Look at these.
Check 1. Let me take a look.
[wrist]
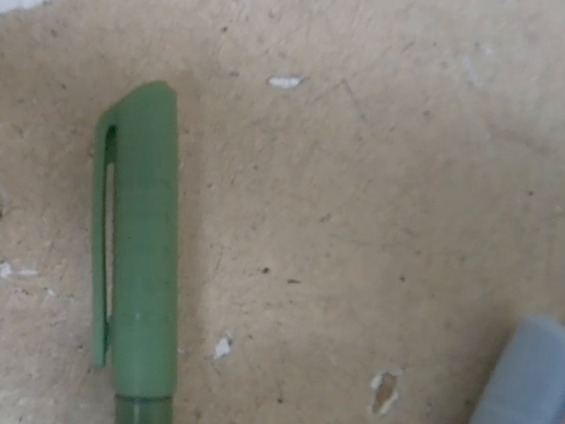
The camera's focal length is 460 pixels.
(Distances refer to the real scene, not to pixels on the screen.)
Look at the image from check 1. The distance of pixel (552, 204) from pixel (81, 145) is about 11.1 centimetres.
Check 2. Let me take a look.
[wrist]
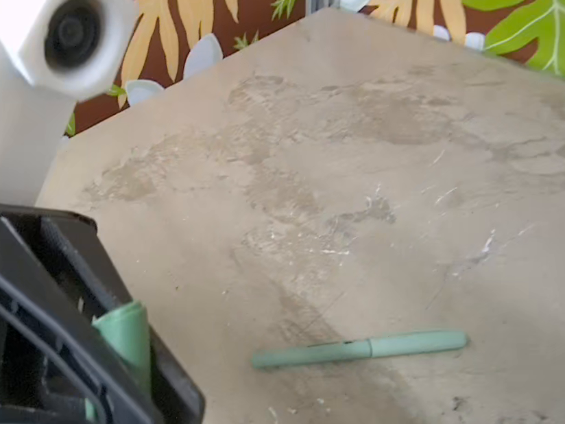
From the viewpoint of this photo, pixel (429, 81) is 60.8 centimetres away.
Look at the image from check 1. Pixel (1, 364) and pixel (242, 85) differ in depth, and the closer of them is pixel (1, 364).
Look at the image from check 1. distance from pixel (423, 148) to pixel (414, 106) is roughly 0.9 centimetres
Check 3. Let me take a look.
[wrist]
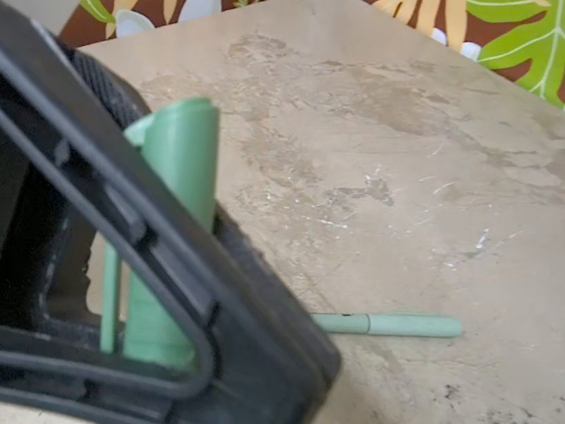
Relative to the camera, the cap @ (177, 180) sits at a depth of 7.4 centimetres.
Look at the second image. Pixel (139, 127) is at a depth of 59.2 centimetres.
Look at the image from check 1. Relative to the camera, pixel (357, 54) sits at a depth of 12.5 centimetres.
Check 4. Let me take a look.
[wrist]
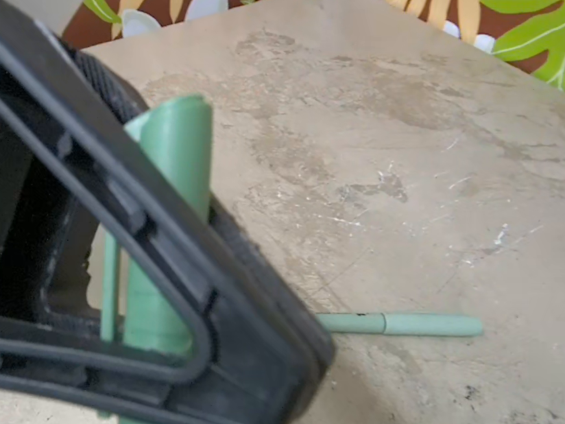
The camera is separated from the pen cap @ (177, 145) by 7.8 centimetres.
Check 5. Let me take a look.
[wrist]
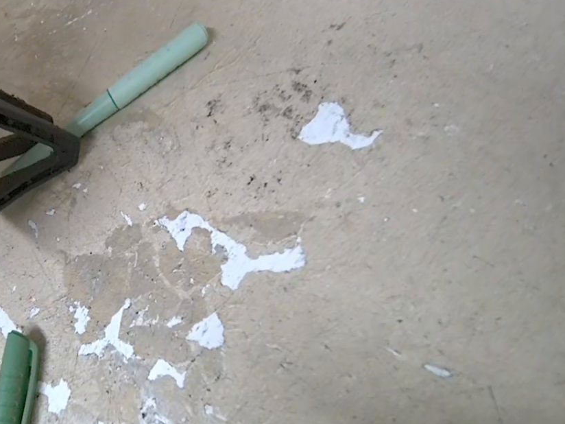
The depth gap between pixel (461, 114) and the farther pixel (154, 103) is 3.8 centimetres.
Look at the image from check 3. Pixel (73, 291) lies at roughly 10.2 centimetres from the camera.
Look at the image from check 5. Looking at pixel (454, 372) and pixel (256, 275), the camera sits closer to pixel (454, 372).
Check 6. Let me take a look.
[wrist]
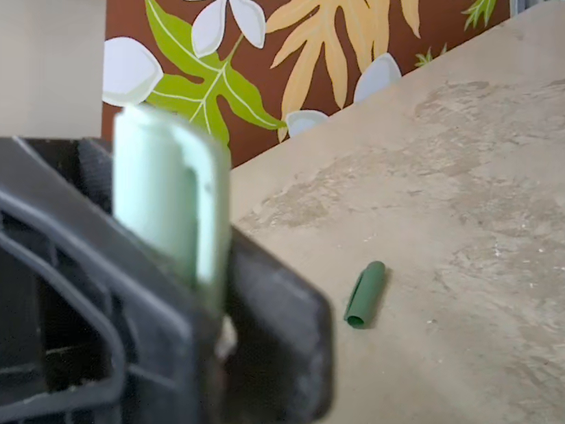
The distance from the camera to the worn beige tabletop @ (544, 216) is 40.6 centimetres.
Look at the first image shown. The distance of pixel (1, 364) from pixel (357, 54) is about 10.7 centimetres.
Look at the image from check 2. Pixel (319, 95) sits 60.7 centimetres from the camera.
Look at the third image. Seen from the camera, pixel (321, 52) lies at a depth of 61.0 centimetres.
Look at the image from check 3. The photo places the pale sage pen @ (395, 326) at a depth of 33.5 centimetres.
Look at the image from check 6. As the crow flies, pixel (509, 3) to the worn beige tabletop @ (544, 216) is 46.1 centimetres.
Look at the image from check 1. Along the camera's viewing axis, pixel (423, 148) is 12.6 centimetres out.
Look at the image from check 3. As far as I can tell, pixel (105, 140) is 6.6 centimetres from the camera.
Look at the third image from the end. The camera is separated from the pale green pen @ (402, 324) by 32.9 centimetres.
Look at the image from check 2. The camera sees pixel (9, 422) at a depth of 10.5 centimetres.
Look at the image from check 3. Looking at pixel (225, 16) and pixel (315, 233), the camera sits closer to pixel (315, 233).
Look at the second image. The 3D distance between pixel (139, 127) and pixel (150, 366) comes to 52.1 centimetres.
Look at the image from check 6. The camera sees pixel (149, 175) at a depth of 6.1 centimetres.
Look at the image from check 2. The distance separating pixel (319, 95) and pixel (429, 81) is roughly 11.4 centimetres.
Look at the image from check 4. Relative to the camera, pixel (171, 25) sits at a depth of 60.7 centimetres.
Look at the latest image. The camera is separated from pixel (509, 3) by 77.4 centimetres.
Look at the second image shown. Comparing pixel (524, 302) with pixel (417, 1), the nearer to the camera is pixel (524, 302).
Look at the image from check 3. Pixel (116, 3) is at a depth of 59.8 centimetres.
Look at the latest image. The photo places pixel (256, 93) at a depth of 65.4 centimetres.
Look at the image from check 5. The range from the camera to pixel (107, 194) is 22.8 centimetres.
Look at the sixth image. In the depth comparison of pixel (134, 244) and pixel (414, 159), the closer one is pixel (134, 244).
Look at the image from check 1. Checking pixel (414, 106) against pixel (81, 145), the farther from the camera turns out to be pixel (414, 106).
